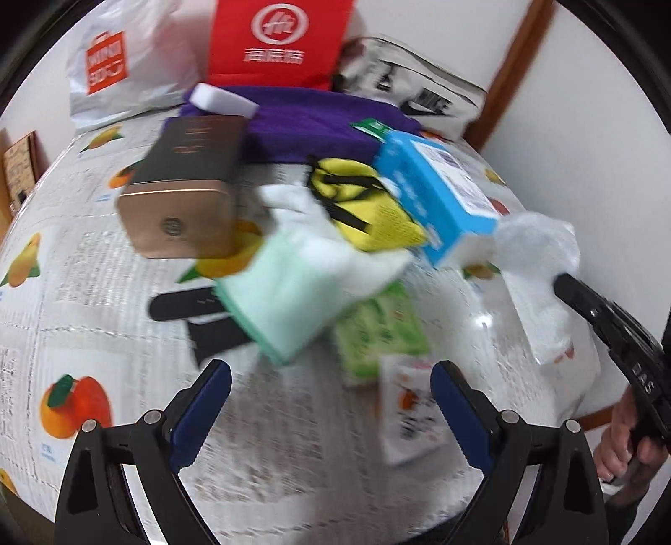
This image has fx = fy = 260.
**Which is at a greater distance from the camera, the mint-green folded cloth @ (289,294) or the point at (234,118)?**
It's the point at (234,118).

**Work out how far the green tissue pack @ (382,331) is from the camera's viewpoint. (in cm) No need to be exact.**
The green tissue pack @ (382,331) sits about 15 cm away.

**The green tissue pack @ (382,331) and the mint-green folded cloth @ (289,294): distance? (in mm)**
I'd say 57 mm.

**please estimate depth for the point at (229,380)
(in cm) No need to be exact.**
11 cm or so.

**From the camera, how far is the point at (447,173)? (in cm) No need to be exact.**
I'd say 22 cm.

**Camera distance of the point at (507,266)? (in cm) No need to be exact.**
Depth: 15 cm.

